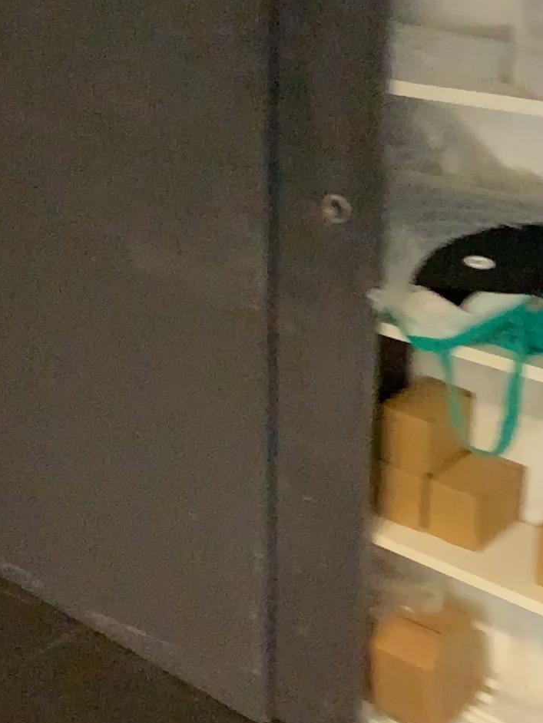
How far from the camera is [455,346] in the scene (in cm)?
194

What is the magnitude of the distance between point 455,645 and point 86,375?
877 millimetres

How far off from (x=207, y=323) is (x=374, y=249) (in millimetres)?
357

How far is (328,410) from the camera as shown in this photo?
6.85 ft

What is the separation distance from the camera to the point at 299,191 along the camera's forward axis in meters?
1.97

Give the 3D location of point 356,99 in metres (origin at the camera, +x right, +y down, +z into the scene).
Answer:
(0.13, -0.41, 1.89)

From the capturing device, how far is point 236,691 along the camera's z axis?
2420 millimetres

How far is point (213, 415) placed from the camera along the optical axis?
2226 mm

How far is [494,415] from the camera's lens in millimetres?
2026

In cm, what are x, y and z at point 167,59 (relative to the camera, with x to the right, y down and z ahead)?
(-17, -51, 204)

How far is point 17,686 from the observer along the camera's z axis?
8.23 ft

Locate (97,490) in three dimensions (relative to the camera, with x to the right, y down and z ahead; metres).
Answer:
(-0.35, 0.26, 2.53)

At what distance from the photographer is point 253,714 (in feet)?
7.91

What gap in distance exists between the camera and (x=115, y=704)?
2.47 meters
